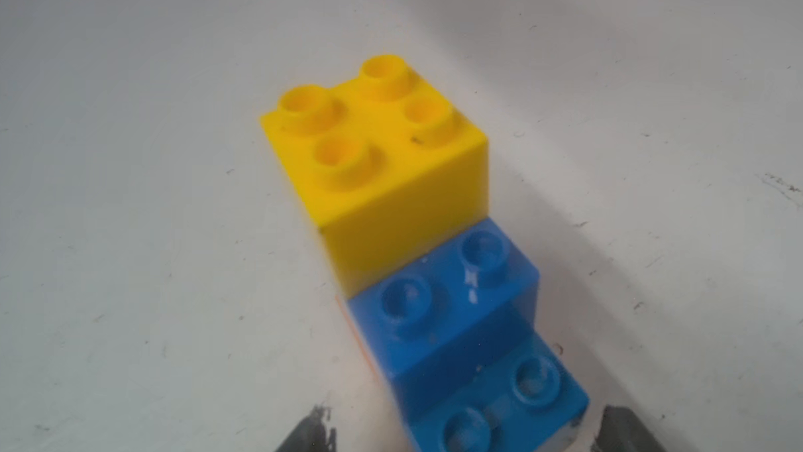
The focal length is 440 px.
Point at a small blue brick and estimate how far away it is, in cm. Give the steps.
Pixel: (441, 318)
Endpoints: (376, 362), (535, 267)
Span in pixels = √((535 - 376)² + (362 - 267)²) = 185 px
Actual span ≈ 3.4 cm
Distance from the camera = focal length × actual span / span in pixels = 440 × 3.4 / 185 = 8.1 cm
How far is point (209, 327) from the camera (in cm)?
13.5
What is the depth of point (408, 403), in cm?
8.4
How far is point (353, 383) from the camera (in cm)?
12.0
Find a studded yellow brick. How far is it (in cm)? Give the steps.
Pixel: (384, 158)
Endpoints: (349, 80), (430, 248)
Span in pixels = √((430 - 349)² + (248 - 80)²) = 187 px
Actual span ≈ 3.7 cm
Distance from the camera = focal length × actual span / span in pixels = 440 × 3.7 / 187 = 8.7 cm
